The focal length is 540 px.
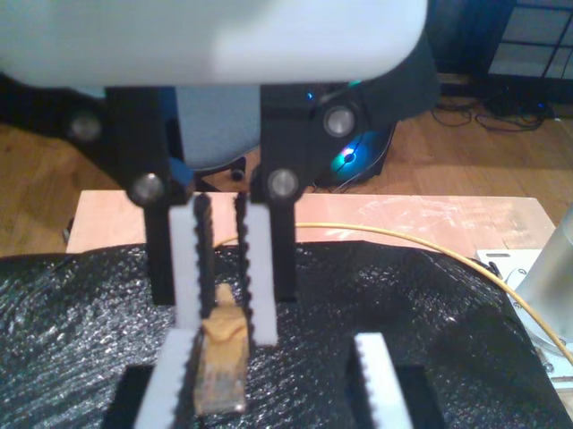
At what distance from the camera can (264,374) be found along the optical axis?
423 mm

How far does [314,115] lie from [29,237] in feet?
5.627

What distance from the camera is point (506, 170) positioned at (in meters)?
2.208

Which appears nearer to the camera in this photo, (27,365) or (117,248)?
(27,365)

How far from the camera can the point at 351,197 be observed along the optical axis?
0.714 m

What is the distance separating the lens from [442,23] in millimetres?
2471

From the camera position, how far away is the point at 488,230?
694 mm

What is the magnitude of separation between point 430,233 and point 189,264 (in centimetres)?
58.1

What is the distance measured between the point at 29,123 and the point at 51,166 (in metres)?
1.929

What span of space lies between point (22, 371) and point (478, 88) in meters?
2.509

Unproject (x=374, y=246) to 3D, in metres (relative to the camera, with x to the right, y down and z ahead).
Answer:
(0.086, 0.027, 0.542)

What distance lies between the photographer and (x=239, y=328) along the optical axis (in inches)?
5.19

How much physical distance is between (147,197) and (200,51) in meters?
0.044

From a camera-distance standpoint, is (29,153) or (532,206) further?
(29,153)

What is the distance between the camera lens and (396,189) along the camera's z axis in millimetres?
2030

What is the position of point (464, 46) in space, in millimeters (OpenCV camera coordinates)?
(816, -799, 2543)

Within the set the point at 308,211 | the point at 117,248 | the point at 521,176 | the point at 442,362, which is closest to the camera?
the point at 442,362

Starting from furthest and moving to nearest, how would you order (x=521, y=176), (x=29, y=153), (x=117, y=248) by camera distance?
(x=521, y=176), (x=29, y=153), (x=117, y=248)

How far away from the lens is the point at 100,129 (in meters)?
0.121

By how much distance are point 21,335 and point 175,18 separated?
1.315ft

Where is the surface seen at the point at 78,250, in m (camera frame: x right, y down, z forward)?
(-0.229, 0.035, 0.600)

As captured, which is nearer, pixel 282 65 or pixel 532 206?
pixel 282 65

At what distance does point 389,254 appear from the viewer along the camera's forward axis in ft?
1.752
